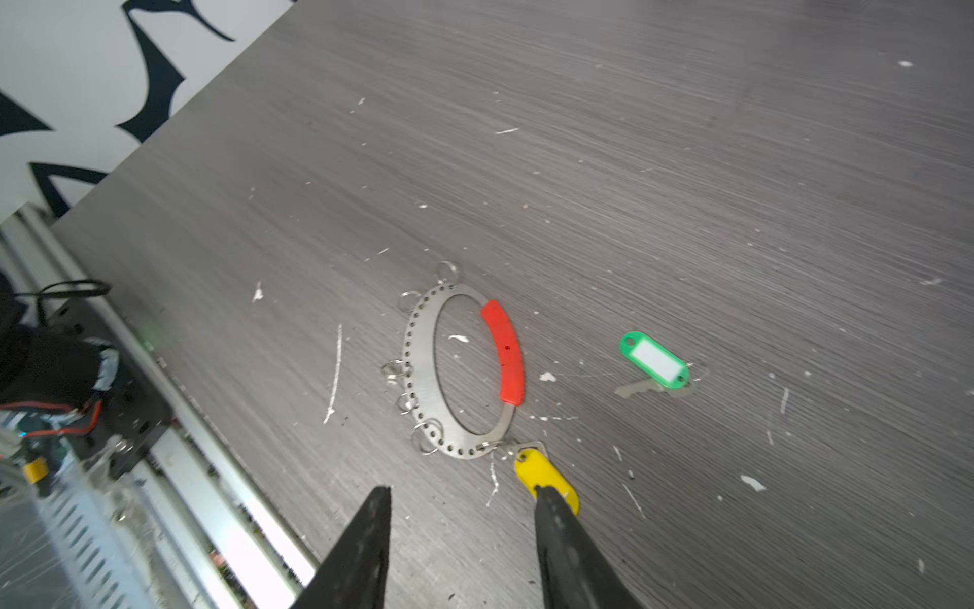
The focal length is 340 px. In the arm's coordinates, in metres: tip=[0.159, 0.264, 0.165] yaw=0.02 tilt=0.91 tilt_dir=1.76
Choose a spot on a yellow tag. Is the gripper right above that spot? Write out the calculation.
Yellow tag: at (536, 470)
Where the gripper would land: (509, 484)
Error right in the image ~ 0.019 m
Error up in the image ~ 0.009 m
Image right, in the arm's axes = (cos(yaw), sin(yaw)) = (cos(0.02), sin(0.02)) = (1.000, 0.020)
Image up, in the arm's axes = (-sin(yaw), cos(yaw)) = (-0.020, 1.000)
Move = error right * image right + error up * image up = 0.019 * (1.000, 0.020) + 0.009 * (-0.020, 1.000) = (0.019, 0.009) m
New position = tip + move = (0.159, 0.264) + (0.019, 0.009) = (0.178, 0.273) m
Distance to move = sqrt(0.019**2 + 0.009**2) = 0.021 m
Lined up (within 0.02 m)? 0.021 >= 0.02, so no
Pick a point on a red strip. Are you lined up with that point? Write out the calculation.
Red strip: at (503, 350)
Where the gripper would land: (509, 484)
Error right in the image ~ 0.000 m
Error up in the image ~ 0.089 m
Image right, in the arm's axes = (cos(yaw), sin(yaw)) = (cos(0.02), sin(0.02)) = (1.000, 0.020)
Image up, in the arm's axes = (-sin(yaw), cos(yaw)) = (-0.020, 1.000)
Move = error right * image right + error up * image up = 0.000 * (1.000, 0.020) + 0.089 * (-0.020, 1.000) = (-0.002, 0.089) m
New position = tip + move = (0.159, 0.264) + (-0.002, 0.089) = (0.157, 0.353) m
Distance to move = sqrt((-0.002)**2 + 0.089**2) = 0.089 m
Lined up (within 0.02 m)? 0.089 >= 0.02, so no
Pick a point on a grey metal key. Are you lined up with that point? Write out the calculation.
Grey metal key: at (636, 388)
Where the gripper would land: (509, 484)
Error right in the image ~ 0.093 m
Error up in the image ~ 0.058 m
Image right, in the arm's axes = (cos(yaw), sin(yaw)) = (cos(0.02), sin(0.02)) = (1.000, 0.020)
Image up, in the arm's axes = (-sin(yaw), cos(yaw)) = (-0.020, 1.000)
Move = error right * image right + error up * image up = 0.093 * (1.000, 0.020) + 0.058 * (-0.020, 1.000) = (0.092, 0.060) m
New position = tip + move = (0.159, 0.264) + (0.092, 0.060) = (0.251, 0.324) m
Distance to move = sqrt(0.092**2 + 0.060**2) = 0.110 m
Lined up (within 0.02 m)? 0.110 >= 0.02, so no
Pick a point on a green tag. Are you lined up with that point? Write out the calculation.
Green tag: at (654, 360)
Where the gripper would land: (509, 484)
Error right in the image ~ 0.108 m
Error up in the image ~ 0.076 m
Image right, in the arm's axes = (cos(yaw), sin(yaw)) = (cos(0.02), sin(0.02)) = (1.000, 0.020)
Image up, in the arm's axes = (-sin(yaw), cos(yaw)) = (-0.020, 1.000)
Move = error right * image right + error up * image up = 0.108 * (1.000, 0.020) + 0.076 * (-0.020, 1.000) = (0.106, 0.078) m
New position = tip + move = (0.159, 0.264) + (0.106, 0.078) = (0.265, 0.342) m
Distance to move = sqrt(0.106**2 + 0.078**2) = 0.132 m
Lined up (within 0.02 m)? 0.132 >= 0.02, so no
